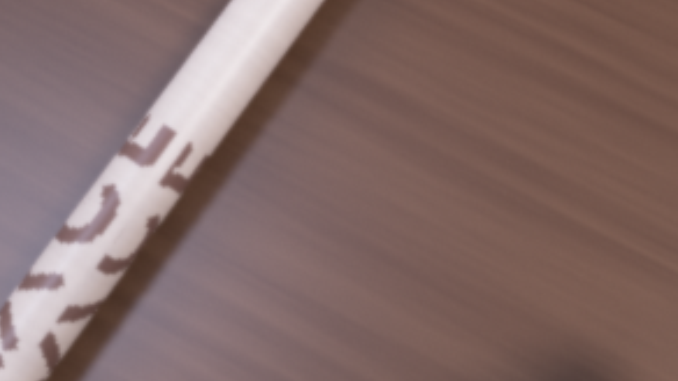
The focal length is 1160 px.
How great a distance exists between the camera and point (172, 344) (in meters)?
0.111

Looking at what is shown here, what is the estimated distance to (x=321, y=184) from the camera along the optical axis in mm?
112

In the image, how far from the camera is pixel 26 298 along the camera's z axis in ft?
0.351

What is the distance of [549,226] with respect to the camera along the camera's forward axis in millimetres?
108

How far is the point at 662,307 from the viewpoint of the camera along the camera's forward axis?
0.344ft

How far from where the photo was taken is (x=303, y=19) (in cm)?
11.1

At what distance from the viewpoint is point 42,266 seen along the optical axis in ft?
0.353

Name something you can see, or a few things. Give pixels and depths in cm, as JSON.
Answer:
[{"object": "pen", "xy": [179, 131], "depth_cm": 10.8}]
